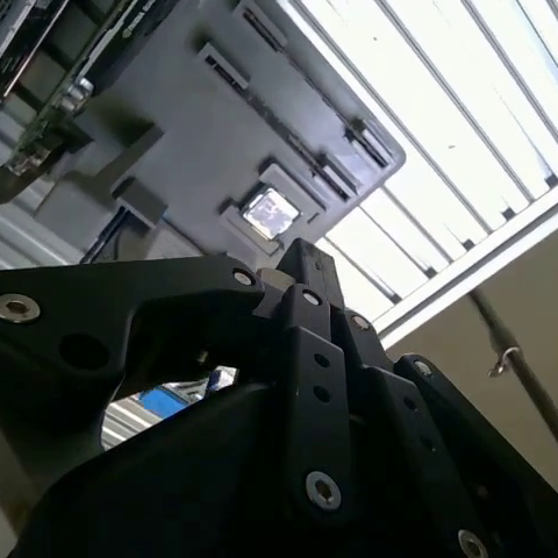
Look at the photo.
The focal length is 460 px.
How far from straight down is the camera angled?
Approx. 32 deg.
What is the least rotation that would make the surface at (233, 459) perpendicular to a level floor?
Approx. 5 deg.
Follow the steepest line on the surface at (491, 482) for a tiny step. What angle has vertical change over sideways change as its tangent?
Approx. 88 deg.
